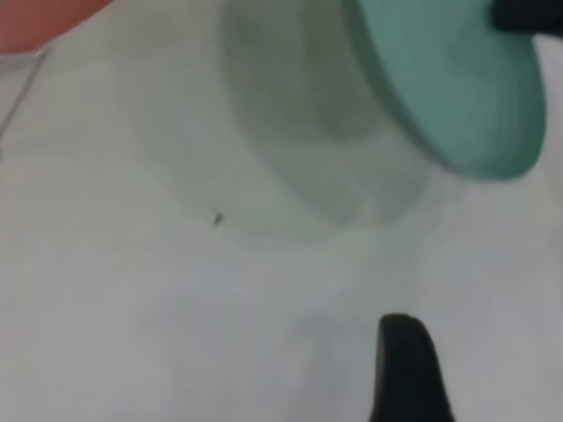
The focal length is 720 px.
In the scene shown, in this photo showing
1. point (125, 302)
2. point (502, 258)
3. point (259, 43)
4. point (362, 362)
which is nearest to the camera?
point (362, 362)

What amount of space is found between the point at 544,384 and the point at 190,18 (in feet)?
1.223

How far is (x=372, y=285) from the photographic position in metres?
0.468

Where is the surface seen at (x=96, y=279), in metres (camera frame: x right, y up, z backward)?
(-0.090, -0.033, -0.351)

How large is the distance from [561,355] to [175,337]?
1.148 feet

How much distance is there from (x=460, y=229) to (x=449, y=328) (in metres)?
0.082

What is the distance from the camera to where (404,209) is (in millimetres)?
511

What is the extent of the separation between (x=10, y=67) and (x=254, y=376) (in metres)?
0.202

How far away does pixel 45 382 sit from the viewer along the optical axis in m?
0.322

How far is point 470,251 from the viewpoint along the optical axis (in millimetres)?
543

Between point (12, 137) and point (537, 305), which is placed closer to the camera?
point (12, 137)

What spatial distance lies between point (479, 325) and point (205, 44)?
27.6 cm

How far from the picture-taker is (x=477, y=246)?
0.551 metres

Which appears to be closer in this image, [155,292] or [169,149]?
[155,292]

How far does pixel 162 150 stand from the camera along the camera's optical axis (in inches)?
15.67

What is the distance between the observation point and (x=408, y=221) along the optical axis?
1.674 ft

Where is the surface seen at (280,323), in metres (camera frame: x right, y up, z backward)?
(-0.001, -0.064, -0.412)

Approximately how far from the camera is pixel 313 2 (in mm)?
517

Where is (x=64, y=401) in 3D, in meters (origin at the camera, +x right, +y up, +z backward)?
(-0.096, -0.085, -0.325)

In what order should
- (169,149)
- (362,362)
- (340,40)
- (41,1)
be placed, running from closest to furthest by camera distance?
(362,362), (41,1), (169,149), (340,40)

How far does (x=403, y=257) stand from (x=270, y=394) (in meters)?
0.150

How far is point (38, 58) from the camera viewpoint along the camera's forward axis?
0.369m

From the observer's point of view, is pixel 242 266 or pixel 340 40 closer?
pixel 242 266
